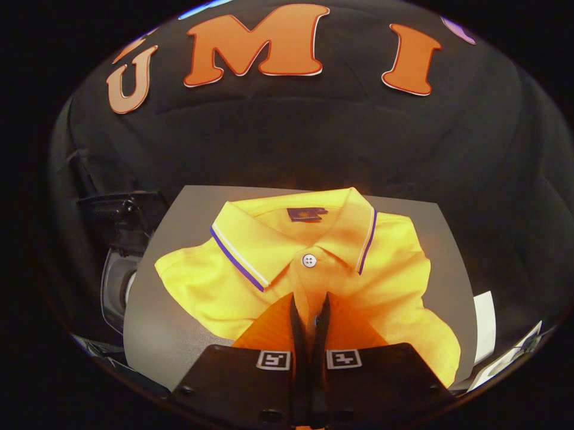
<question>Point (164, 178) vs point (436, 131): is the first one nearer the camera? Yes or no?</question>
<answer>no</answer>
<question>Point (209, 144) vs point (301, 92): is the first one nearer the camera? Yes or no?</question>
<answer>no</answer>
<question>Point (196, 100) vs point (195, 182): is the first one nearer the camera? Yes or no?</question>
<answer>yes</answer>
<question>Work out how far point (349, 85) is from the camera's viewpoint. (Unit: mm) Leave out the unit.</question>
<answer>399</answer>
